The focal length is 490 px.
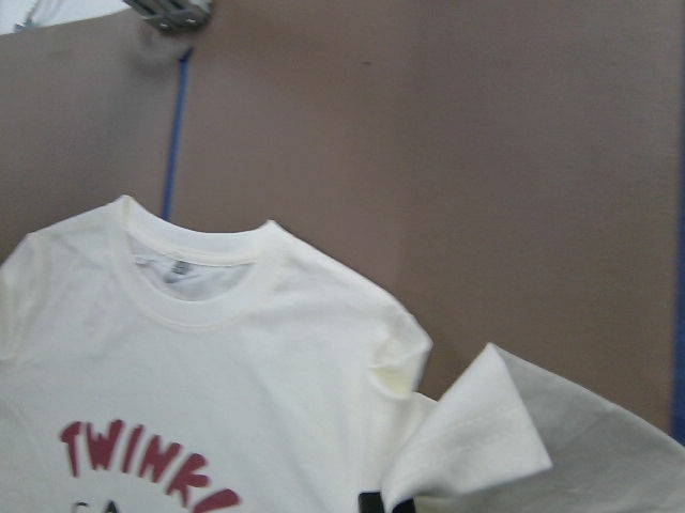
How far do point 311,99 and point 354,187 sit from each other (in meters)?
0.086

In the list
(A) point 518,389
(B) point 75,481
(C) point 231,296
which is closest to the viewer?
(A) point 518,389

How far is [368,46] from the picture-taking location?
0.390 m

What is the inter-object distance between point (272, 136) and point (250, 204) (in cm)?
6.0

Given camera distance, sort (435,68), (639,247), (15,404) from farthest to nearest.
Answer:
(15,404) > (435,68) > (639,247)

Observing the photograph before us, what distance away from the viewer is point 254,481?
0.372 m

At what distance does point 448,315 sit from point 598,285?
9.4cm

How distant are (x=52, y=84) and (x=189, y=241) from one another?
27.2 centimetres

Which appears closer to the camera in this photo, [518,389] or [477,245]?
[518,389]

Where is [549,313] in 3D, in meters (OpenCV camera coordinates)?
(0.130, 0.037, 0.313)

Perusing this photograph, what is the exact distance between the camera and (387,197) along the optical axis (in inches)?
14.47

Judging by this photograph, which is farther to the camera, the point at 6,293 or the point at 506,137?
the point at 6,293

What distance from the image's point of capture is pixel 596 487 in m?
0.235

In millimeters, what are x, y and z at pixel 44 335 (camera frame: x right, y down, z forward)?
(-299, 80, 493)

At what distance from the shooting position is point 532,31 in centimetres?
34.0

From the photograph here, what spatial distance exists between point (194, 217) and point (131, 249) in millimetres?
76

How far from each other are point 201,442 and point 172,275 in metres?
0.145

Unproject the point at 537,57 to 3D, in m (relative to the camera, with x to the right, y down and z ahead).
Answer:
(0.132, -0.135, 0.336)

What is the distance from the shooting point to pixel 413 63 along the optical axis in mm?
373

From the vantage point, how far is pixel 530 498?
22.7 centimetres

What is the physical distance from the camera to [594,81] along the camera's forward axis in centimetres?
32.0

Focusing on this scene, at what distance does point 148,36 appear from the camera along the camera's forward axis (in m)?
0.489

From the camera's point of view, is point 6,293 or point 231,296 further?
point 6,293
